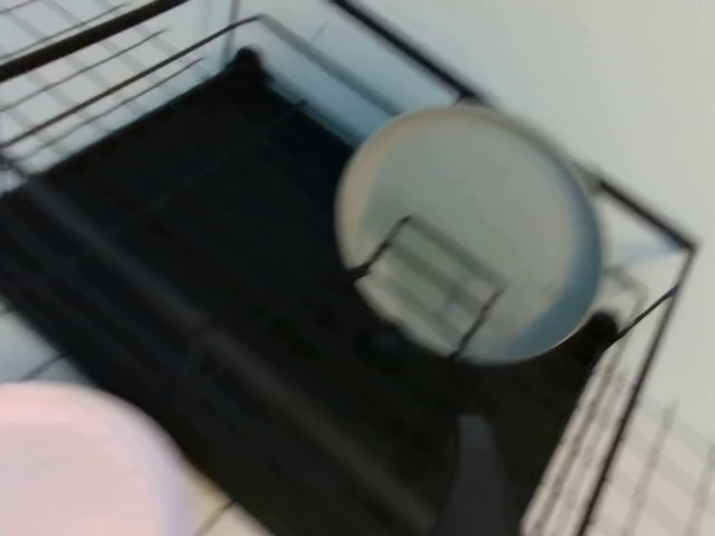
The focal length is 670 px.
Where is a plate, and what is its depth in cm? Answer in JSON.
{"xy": [480, 213], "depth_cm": 51.2}
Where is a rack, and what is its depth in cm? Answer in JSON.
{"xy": [169, 223], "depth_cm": 50.0}
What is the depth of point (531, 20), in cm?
47.6
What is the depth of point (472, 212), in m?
0.512
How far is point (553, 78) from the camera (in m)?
0.493
